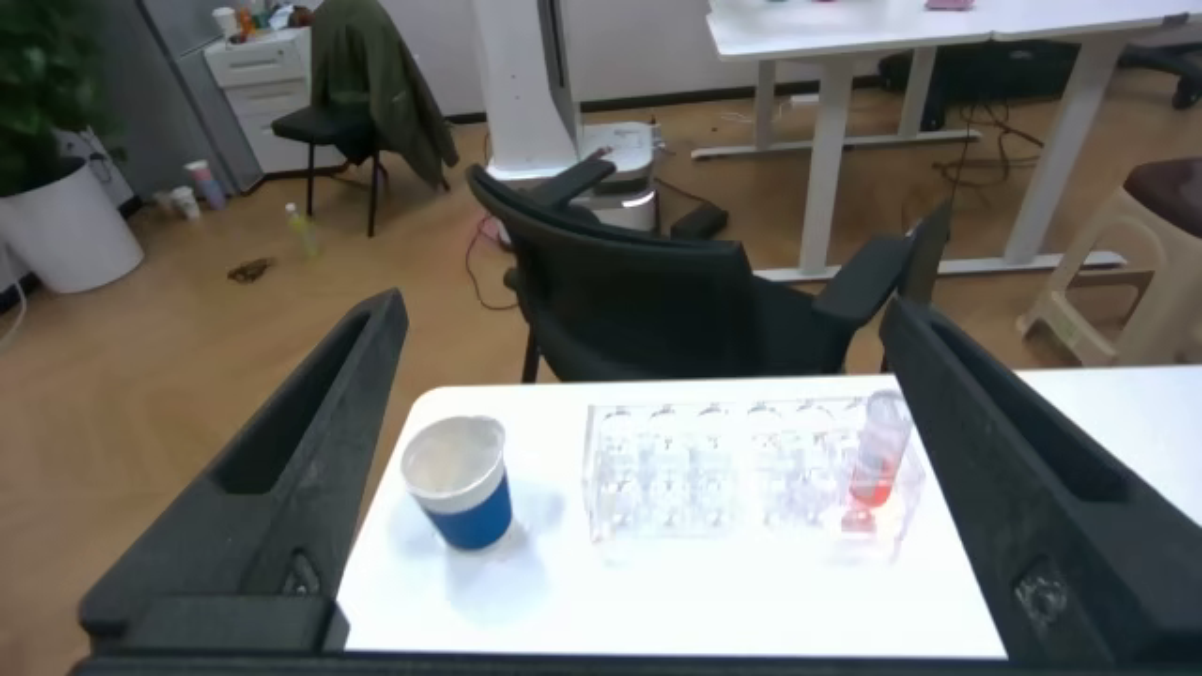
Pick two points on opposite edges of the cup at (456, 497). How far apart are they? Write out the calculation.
Real span ≈ 9.9 cm
Edges: (449, 420), (462, 549)
Span in the image = sqrt((462 - 449)^2 + (549 - 420)^2) = 130 px
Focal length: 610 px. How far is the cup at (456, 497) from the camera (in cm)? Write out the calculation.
Depth = focal length * real span / span in the image = 610 * 9.9 / 130 = 46.5 cm
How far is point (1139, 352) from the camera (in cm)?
124.2
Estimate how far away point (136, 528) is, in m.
1.431
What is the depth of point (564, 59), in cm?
183.6
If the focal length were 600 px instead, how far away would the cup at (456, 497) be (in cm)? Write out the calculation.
Depth = focal length * real span / span in the image = 600 * 9.9 / 130 = 45.7 cm
